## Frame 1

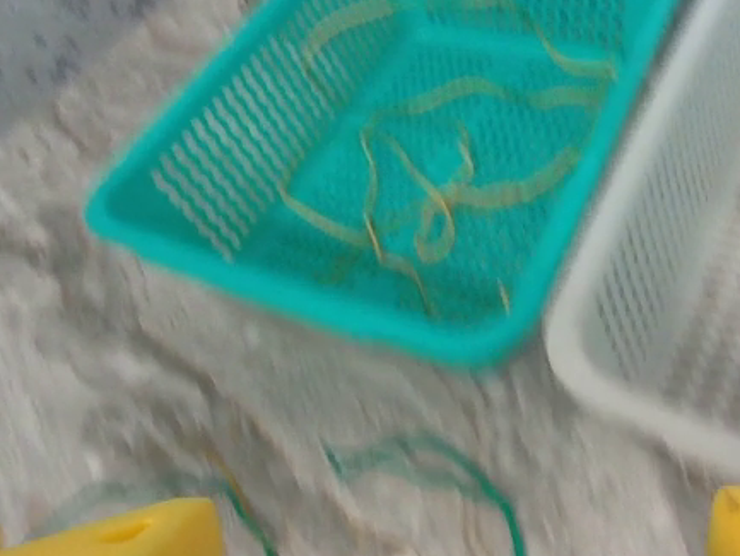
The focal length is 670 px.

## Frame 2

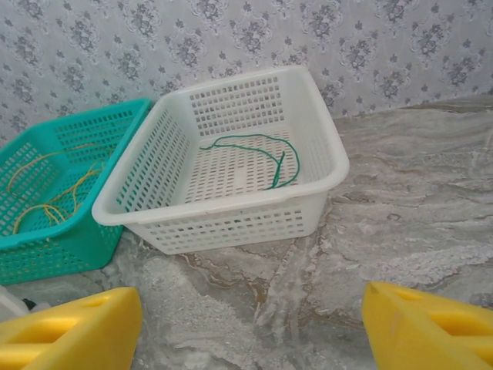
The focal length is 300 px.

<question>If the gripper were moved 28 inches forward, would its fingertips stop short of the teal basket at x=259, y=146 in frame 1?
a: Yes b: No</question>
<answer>b</answer>
